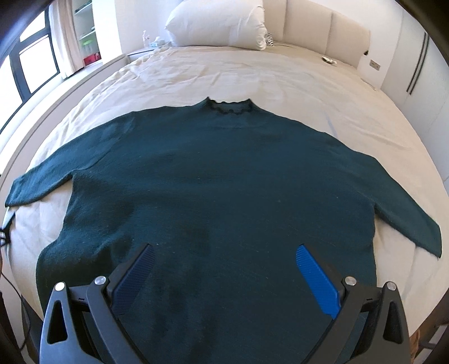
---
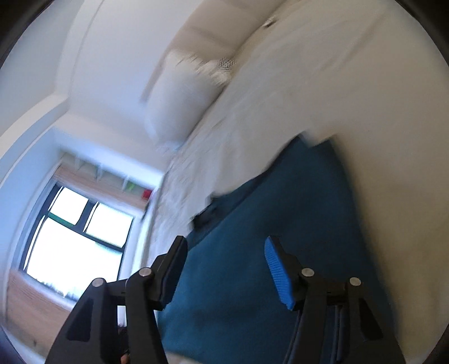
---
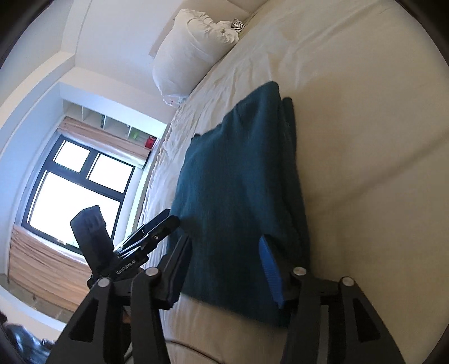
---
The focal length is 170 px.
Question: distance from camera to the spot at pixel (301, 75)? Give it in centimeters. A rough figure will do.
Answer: 20 cm

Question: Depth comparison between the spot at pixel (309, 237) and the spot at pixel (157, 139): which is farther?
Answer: the spot at pixel (157, 139)

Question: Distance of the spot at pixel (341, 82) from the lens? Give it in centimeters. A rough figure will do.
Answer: 13 cm

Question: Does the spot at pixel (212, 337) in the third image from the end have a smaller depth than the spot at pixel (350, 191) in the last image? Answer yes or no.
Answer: no

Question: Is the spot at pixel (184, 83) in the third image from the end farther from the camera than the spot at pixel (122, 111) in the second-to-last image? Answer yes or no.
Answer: no

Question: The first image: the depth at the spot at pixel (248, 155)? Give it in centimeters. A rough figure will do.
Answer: 26 cm

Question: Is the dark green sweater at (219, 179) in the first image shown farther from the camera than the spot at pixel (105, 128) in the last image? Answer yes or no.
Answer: no

